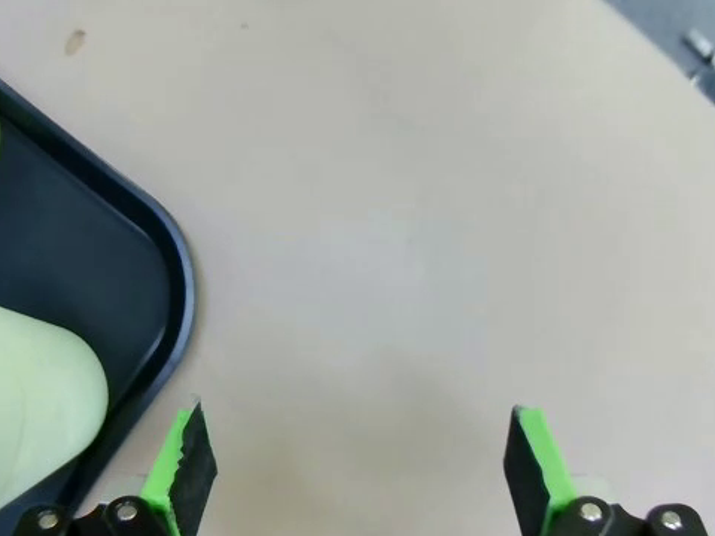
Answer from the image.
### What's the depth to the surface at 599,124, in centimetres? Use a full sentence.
The depth of the surface at 599,124 is 29.4 cm.

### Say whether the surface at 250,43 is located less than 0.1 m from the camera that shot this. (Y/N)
N.

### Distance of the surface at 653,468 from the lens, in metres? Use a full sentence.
From where the picture was taken, the surface at 653,468 is about 0.268 m away.

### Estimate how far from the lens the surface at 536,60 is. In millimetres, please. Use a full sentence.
The surface at 536,60 is at a depth of 295 mm.

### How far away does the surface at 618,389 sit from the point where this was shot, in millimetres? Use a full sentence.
The surface at 618,389 sits 271 mm from the camera.

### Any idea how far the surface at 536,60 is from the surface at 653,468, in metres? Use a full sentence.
Taking depth into account, the surface at 536,60 and the surface at 653,468 are 0.251 m apart.

